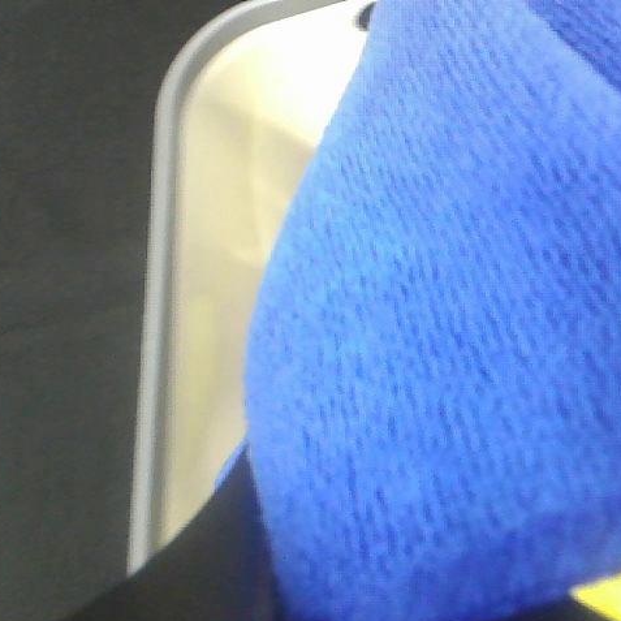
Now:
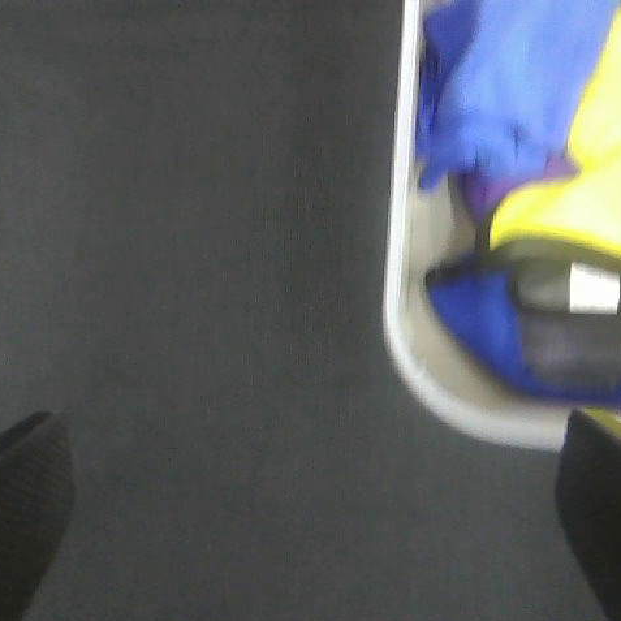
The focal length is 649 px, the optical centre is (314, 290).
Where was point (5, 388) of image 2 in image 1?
out of view
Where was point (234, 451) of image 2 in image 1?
out of view
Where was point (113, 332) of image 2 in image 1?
out of view
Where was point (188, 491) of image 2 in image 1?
out of view
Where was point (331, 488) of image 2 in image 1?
out of view
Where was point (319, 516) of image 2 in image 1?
out of view
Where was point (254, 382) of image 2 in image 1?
out of view
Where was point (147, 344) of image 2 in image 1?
out of view
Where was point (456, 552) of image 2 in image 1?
out of view
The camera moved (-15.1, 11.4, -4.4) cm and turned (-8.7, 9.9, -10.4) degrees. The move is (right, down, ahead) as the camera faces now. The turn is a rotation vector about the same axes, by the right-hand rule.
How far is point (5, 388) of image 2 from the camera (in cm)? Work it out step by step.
Same point in image 1: out of view, so can't triangulate
Depth by eye ~ 46.8 cm
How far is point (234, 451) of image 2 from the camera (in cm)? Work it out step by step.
Same point in image 1: out of view, so can't triangulate
Depth by eye ~ 44.1 cm
